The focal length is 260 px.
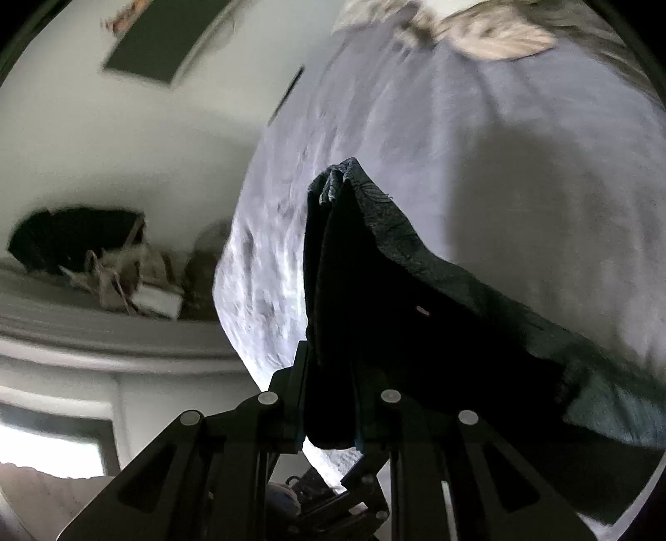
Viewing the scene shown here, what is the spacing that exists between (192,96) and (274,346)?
1159 millimetres

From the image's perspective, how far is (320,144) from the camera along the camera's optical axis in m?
0.435

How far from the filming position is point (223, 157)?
109.7 centimetres

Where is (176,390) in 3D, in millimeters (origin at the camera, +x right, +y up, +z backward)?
(-631, -441, -869)

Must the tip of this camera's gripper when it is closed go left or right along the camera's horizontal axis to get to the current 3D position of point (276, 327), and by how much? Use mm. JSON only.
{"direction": "left", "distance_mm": 94}

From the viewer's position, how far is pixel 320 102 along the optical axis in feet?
1.480

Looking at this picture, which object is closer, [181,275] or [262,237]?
[262,237]

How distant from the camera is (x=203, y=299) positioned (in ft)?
3.421

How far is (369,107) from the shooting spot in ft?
1.198

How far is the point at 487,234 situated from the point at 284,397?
25.8cm

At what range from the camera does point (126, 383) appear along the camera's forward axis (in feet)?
2.512

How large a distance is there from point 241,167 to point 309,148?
2.981 ft

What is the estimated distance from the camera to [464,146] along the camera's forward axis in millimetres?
248

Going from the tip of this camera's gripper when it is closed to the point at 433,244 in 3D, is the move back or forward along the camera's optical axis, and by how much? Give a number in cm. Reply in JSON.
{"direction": "forward", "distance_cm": 14.8}

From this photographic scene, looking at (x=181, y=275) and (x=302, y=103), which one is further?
(x=181, y=275)

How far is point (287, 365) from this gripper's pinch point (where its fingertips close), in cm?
30.7

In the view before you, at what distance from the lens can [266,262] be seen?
1.664 feet

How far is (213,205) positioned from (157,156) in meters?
0.417

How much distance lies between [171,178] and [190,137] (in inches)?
8.47

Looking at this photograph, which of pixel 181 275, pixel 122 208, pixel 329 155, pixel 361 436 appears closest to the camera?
pixel 361 436

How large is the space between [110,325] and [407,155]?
1185 mm

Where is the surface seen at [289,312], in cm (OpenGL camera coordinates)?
(-6.6, -4.9, -43.7)

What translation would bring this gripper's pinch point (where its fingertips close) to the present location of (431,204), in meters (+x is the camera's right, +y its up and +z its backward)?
(0.124, 0.132, -0.152)

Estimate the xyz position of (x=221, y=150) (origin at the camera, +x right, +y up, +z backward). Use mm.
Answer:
(-525, 663, -1066)

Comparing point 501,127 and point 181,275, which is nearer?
point 501,127

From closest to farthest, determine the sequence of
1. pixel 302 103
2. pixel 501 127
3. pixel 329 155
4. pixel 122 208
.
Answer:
1. pixel 501 127
2. pixel 329 155
3. pixel 302 103
4. pixel 122 208

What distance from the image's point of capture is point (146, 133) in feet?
2.533
